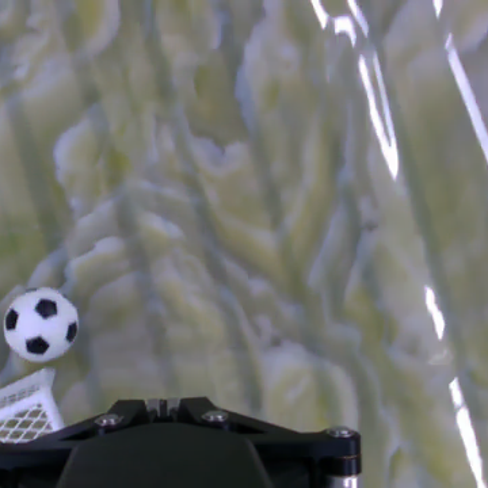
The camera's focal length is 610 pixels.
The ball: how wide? 3.4 centimetres.
